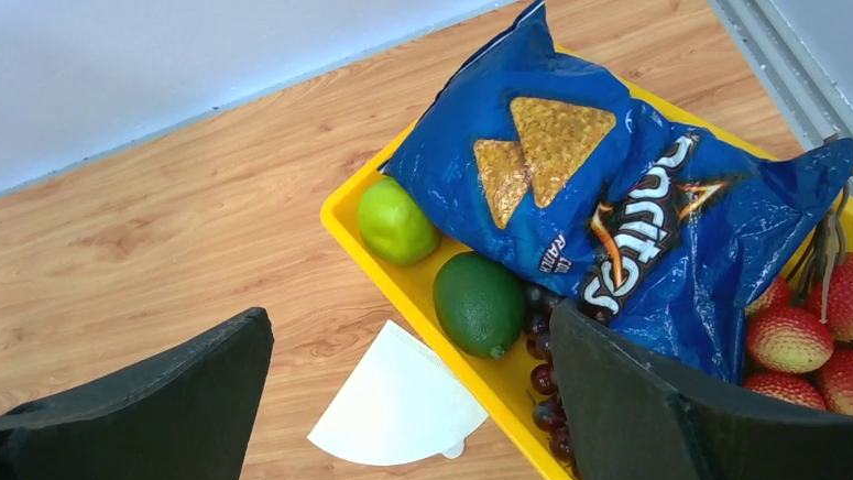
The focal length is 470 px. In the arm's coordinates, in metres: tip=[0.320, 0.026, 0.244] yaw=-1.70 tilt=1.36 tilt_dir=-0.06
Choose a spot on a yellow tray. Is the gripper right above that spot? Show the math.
Yellow tray: pixel (502, 396)
Where the gripper would land: (489, 408)
Error right in the image: about 0.006 m
Error up in the image: about 0.010 m
Image right, in the arm's axes = (cos(yaw), sin(yaw)) = (cos(-1.70), sin(-1.70)) = (-0.129, -0.992)
Image up, in the arm's axes = (-sin(yaw), cos(yaw)) = (0.992, -0.129)
Move = error right * image right + error up * image up = 0.006 * (-0.129, -0.992) + 0.010 * (0.992, -0.129) = (0.009, -0.007) m
Target = tip + move = (0.320, 0.026) + (0.009, -0.007) = (0.329, 0.019) m
Distance to move = sqrt(0.009^2 + (-0.007)^2) = 0.011 m
Lined up (within 0.02 m)? 0.011 < 0.02, so yes
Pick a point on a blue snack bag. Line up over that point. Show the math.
Blue snack bag: pixel (627, 211)
Where the gripper would land: (489, 408)
Error right in the image: about 0.096 m
Error up in the image: about 0.099 m
Image right, in the arm's axes = (cos(yaw), sin(yaw)) = (cos(-1.70), sin(-1.70)) = (-0.129, -0.992)
Image up, in the arm's axes = (-sin(yaw), cos(yaw)) = (0.992, -0.129)
Move = error right * image right + error up * image up = 0.096 * (-0.129, -0.992) + 0.099 * (0.992, -0.129) = (0.086, -0.108) m
Target = tip + move = (0.320, 0.026) + (0.086, -0.108) = (0.406, -0.082) m
Distance to move = sqrt(0.086^2 + (-0.108)^2) = 0.138 m
Already lined up (within 0.02 m)? 0.138 >= 0.02, so no
